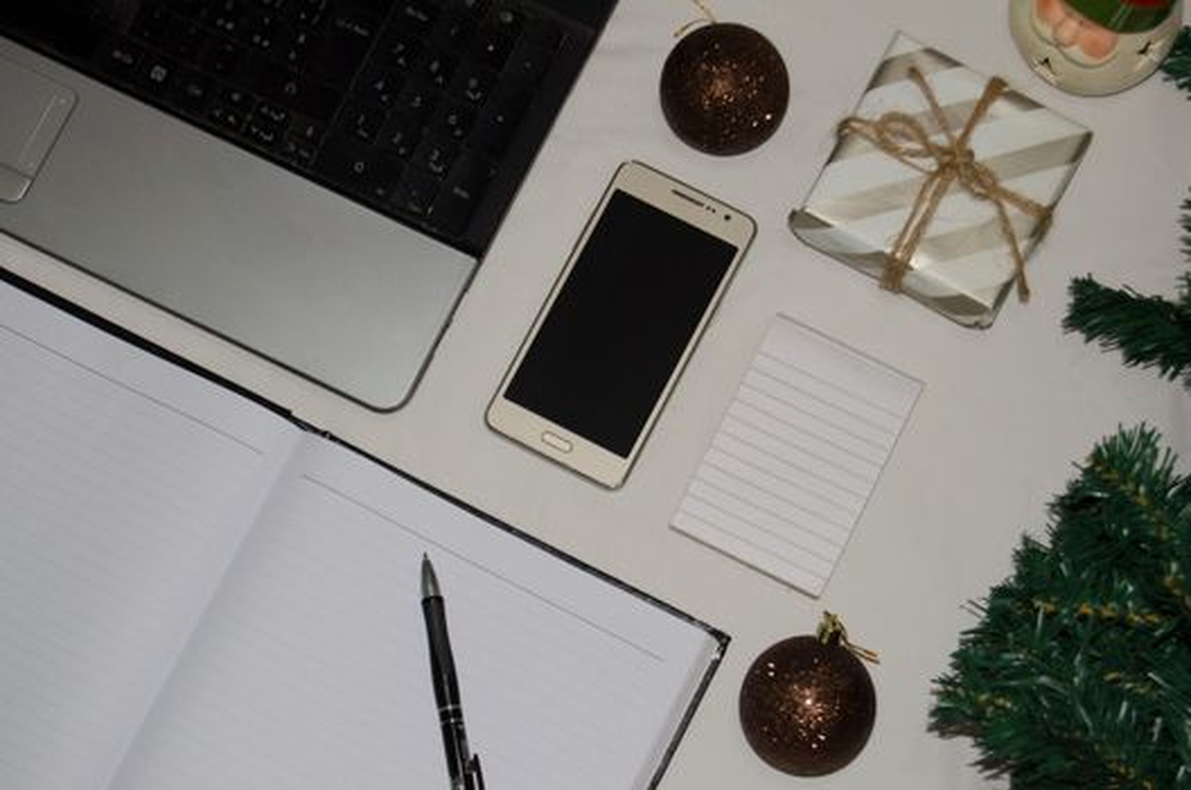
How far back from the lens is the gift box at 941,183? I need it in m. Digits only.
0.981

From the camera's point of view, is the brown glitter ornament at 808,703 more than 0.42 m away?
Yes

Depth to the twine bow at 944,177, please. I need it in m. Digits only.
0.982

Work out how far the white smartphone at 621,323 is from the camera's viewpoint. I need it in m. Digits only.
0.987

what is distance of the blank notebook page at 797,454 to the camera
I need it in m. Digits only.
0.984

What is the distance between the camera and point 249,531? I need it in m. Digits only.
0.974

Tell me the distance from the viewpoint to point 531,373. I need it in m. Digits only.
0.986

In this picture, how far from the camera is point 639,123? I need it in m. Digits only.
1.017

